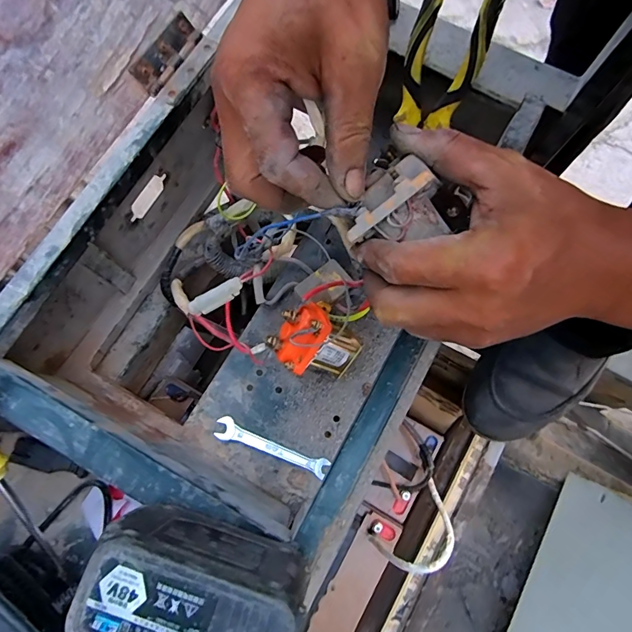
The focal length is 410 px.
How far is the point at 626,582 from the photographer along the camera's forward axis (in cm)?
64.8

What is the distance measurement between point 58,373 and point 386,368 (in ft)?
1.09

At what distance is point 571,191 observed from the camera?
200 mm

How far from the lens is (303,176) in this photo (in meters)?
0.21

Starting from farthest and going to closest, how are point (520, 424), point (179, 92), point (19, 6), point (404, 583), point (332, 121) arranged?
point (404, 583), point (520, 424), point (179, 92), point (19, 6), point (332, 121)

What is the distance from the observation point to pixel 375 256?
0.21 m

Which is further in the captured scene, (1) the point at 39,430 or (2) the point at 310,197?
(1) the point at 39,430

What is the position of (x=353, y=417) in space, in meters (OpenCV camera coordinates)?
(0.037, 0.102, 0.412)

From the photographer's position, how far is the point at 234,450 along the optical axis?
40.6 cm

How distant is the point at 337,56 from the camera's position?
0.18 m

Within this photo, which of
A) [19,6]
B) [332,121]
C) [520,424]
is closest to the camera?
[332,121]

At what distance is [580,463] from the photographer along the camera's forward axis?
696 millimetres

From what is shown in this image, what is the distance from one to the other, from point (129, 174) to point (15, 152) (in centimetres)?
7.7

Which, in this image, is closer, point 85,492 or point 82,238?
point 82,238

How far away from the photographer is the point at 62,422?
11.25 inches

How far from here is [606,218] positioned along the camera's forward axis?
0.651 feet

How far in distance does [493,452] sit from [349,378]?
0.23 metres

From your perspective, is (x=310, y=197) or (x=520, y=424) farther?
(x=520, y=424)

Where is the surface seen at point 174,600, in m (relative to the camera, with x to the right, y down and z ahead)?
(-0.068, 0.136, 0.196)

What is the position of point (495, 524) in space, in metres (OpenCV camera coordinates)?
(0.312, 0.362, 0.715)

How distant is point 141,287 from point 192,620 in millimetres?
335

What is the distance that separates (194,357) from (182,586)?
51.2 centimetres
